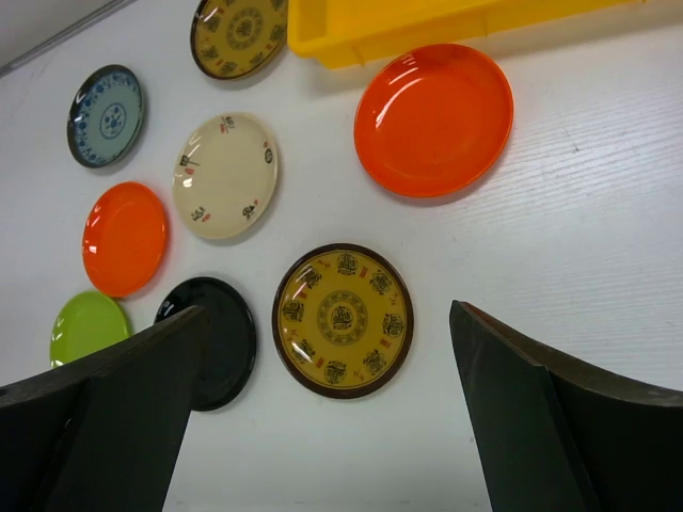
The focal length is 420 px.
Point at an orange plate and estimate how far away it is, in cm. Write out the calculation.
Location: (434, 114)
Endpoints: (375, 179), (492, 62)
Size in the image = √((492 - 375)² + (179 - 62)²) = 165 px
Physical size ≈ 15.0 cm
Depth = focal length · physical size / size in the image = 420 · 15.0 / 165 = 38.2 cm
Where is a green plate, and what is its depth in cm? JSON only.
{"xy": [91, 322], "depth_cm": 56.3}
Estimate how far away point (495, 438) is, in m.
0.11
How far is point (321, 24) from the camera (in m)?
0.46
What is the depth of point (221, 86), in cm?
52.6
